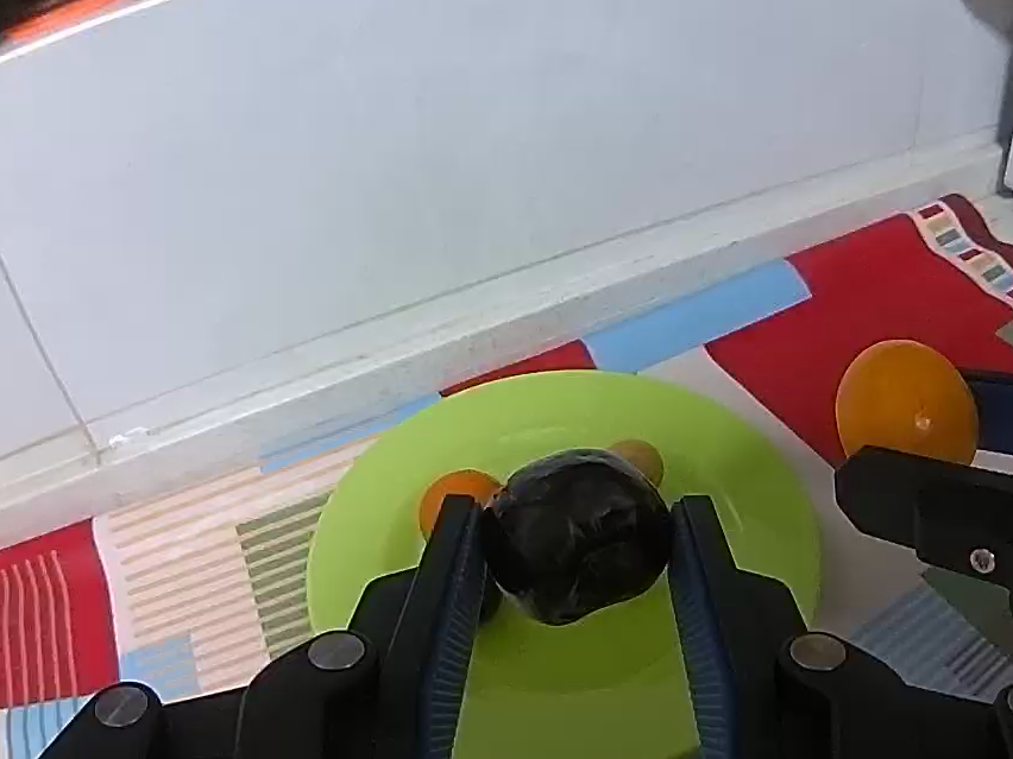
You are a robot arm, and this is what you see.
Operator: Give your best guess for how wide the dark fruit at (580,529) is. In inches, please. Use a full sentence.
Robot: The dark fruit at (580,529) is approximately 1.1 in in width.
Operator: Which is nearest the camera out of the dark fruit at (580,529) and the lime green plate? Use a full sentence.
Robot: Of the dark fruit at (580,529) and the lime green plate, nearest the camera position is the dark fruit.
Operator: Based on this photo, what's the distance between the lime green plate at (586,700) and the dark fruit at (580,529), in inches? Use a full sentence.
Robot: A string stretched from the lime green plate at (586,700) to the dark fruit at (580,529) would measure 7.3 in.
